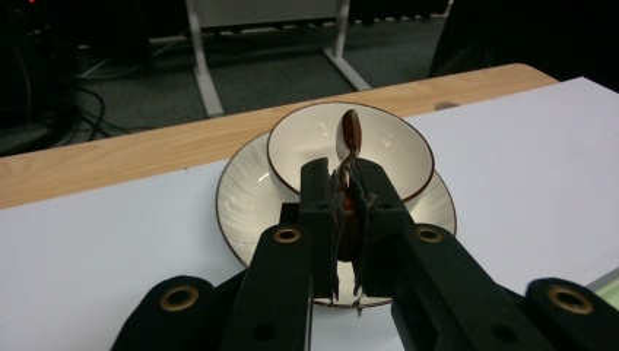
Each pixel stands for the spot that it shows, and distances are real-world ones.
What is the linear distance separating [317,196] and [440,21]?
279.9 centimetres

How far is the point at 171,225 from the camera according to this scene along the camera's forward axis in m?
0.248

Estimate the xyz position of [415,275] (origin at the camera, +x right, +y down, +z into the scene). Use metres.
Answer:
(0.022, 0.021, 0.066)

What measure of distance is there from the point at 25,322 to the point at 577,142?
535mm

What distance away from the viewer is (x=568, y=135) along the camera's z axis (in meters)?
0.377

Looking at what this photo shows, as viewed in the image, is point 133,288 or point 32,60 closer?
point 133,288

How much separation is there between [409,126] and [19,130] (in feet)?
4.834

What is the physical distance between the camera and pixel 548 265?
0.248 metres

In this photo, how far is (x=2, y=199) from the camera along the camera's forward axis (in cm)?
27.8

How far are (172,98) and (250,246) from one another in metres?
1.412

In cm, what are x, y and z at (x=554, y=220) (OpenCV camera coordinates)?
(21.9, 4.0, 28.2)

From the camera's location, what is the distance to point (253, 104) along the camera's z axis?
1458mm

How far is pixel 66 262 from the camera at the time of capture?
8.70 inches

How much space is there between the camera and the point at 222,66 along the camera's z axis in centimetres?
167.7

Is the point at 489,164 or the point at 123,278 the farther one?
the point at 489,164

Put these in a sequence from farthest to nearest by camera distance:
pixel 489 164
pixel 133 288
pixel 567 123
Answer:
pixel 567 123 > pixel 489 164 > pixel 133 288

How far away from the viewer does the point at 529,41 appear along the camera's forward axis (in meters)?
1.184

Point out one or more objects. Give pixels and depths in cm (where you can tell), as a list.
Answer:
- white bowl (387, 142): 25.1 cm
- white saucer (243, 199): 25.2 cm
- brown wooden spoon (351, 132)
